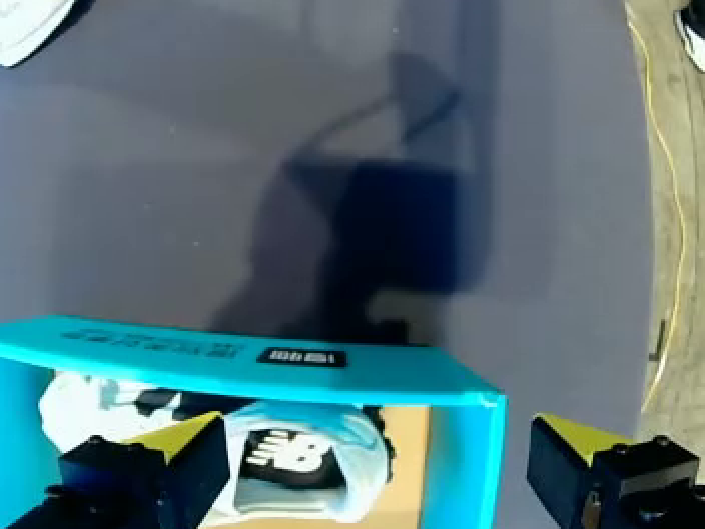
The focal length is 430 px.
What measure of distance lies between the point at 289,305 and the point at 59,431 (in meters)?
0.233

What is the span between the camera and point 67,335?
25.4 cm

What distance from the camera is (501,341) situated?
0.350 metres

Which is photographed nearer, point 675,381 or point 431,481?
point 431,481

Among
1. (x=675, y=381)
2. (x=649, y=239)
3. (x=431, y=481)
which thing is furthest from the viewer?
(x=675, y=381)

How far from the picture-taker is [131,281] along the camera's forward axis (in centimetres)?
33.8

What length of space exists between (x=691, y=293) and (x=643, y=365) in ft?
4.050

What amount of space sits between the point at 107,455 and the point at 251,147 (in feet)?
1.023

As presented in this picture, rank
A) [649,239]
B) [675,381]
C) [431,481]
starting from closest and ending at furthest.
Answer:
1. [431,481]
2. [649,239]
3. [675,381]

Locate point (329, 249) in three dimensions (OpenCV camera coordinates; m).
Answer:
(-0.019, -0.012, 0.346)

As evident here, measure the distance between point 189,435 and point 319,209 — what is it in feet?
0.889

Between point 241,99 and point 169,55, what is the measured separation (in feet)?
0.315

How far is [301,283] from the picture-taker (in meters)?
0.344

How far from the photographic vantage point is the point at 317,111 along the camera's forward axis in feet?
1.146

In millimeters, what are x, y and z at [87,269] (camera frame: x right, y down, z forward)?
(-246, 5, 336)

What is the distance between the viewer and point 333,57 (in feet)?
1.152

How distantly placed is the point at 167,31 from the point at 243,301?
277mm

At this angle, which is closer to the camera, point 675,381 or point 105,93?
point 105,93

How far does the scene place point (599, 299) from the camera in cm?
35.6

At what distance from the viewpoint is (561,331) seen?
353mm

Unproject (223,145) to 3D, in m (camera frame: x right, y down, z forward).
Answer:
(-0.113, -0.102, 0.345)

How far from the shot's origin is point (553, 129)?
0.358 meters

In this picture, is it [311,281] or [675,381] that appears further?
[675,381]
